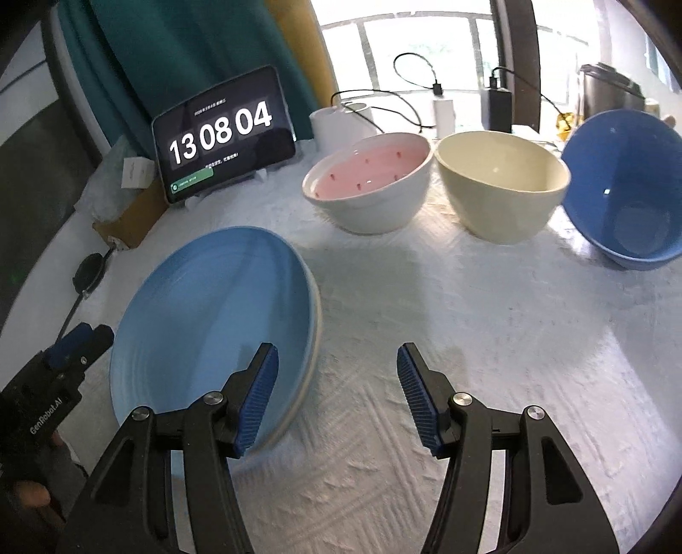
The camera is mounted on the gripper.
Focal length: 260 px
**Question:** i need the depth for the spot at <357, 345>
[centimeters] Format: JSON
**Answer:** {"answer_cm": 16.8}

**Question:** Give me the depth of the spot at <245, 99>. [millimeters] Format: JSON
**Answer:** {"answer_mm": 325}

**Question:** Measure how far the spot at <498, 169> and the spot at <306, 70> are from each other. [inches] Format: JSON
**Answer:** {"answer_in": 12.4}

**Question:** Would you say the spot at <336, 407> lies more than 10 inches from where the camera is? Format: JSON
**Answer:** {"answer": false}

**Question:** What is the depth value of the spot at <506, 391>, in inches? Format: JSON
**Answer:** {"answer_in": 4.7}

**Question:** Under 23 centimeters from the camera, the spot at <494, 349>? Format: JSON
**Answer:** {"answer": true}

